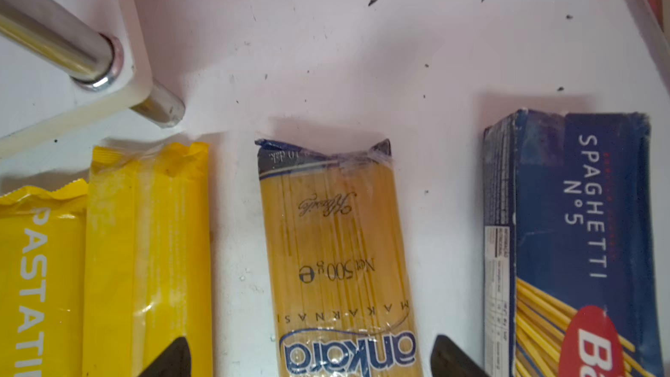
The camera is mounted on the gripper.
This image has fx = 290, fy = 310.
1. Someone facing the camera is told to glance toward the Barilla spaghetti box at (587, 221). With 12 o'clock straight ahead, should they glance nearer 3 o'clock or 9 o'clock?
9 o'clock
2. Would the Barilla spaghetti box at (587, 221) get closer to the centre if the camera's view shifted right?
yes
